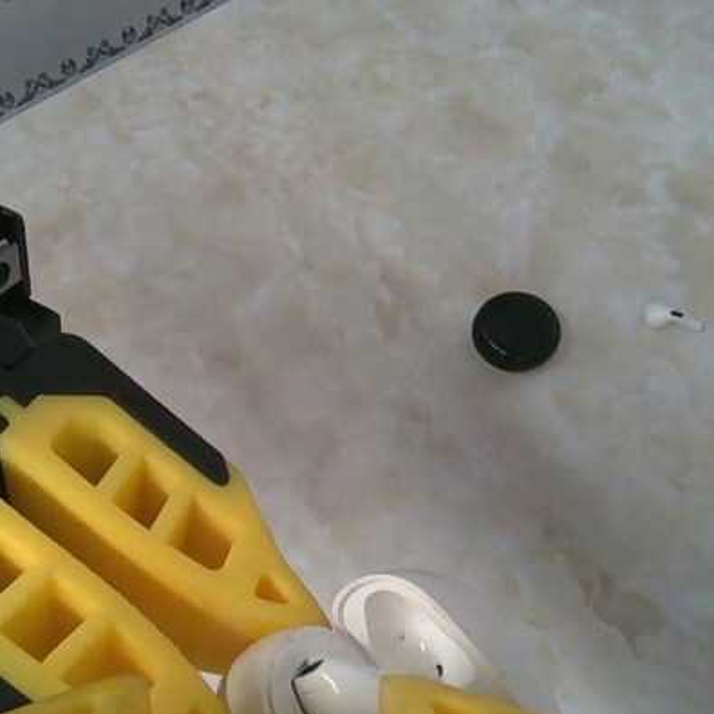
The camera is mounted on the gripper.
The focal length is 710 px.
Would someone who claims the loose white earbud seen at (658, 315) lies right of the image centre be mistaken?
no
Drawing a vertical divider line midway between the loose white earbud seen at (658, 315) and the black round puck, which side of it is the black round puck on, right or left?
left
